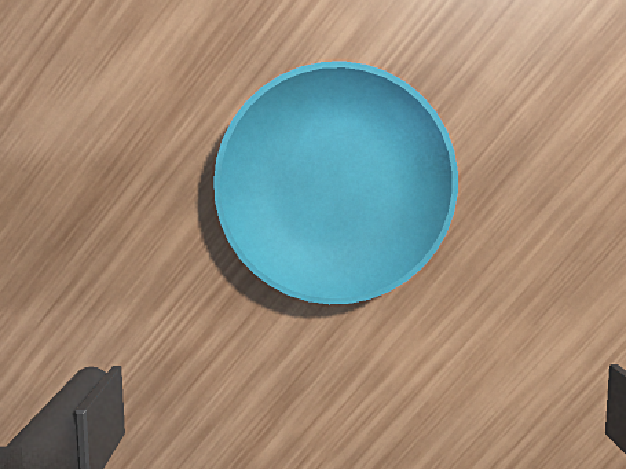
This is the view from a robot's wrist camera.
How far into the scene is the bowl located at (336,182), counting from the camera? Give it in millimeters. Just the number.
314
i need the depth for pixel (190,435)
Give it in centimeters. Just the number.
34.2
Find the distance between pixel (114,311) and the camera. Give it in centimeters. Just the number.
32.7
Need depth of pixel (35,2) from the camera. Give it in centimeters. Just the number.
29.5
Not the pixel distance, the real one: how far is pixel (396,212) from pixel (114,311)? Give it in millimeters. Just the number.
163
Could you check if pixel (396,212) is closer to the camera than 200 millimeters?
no
